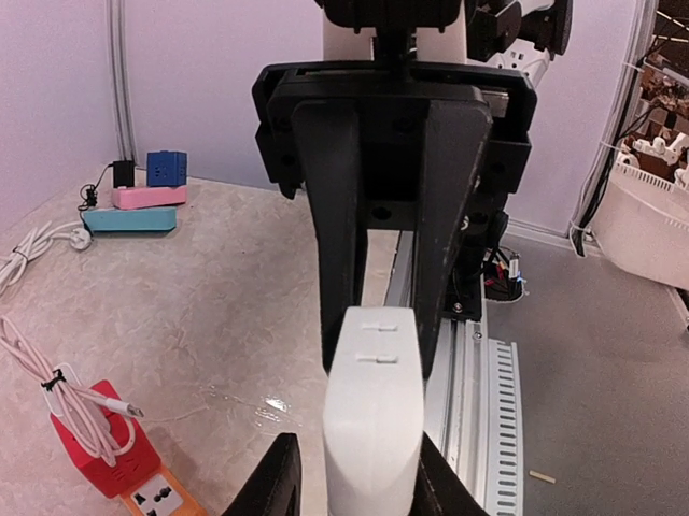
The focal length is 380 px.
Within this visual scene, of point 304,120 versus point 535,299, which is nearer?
point 304,120

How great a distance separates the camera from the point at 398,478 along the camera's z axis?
5.1 cm

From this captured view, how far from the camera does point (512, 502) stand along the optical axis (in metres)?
0.274

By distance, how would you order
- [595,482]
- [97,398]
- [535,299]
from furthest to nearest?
[535,299] → [595,482] → [97,398]

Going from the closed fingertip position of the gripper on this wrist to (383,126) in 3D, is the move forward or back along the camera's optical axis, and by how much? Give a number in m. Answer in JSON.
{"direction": "forward", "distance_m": 0.018}

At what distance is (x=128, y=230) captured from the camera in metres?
0.556

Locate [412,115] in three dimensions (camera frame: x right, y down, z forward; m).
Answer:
(0.020, -0.043, 0.108)

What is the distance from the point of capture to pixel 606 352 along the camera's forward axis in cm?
43.2

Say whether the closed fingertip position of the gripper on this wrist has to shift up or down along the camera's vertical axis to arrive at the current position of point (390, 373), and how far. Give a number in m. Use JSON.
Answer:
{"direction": "up", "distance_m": 0.031}

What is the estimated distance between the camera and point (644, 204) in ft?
1.671

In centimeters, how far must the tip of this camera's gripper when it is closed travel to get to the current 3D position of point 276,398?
28.4

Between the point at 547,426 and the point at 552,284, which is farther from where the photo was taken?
the point at 552,284

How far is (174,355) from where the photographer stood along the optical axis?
0.380 m

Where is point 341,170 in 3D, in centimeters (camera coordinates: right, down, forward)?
(-0.1, -2.3, 9.9)

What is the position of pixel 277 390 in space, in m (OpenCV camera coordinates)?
(-0.069, 0.133, 0.363)

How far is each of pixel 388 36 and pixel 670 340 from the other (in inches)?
25.79

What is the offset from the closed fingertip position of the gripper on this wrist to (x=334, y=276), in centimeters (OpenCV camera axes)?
(-0.4, -4.6, 0.2)

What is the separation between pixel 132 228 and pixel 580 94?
772mm

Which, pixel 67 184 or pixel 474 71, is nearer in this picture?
pixel 474 71

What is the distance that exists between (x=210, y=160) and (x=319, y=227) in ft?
2.556

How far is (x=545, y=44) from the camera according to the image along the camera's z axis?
13.67 inches

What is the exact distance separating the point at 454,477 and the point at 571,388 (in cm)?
41.5

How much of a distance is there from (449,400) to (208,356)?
0.261 meters

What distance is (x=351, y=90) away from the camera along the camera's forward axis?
4.24 inches

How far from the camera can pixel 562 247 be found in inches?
25.15

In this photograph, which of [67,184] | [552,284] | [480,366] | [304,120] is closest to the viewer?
[304,120]

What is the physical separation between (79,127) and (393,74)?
0.829 m
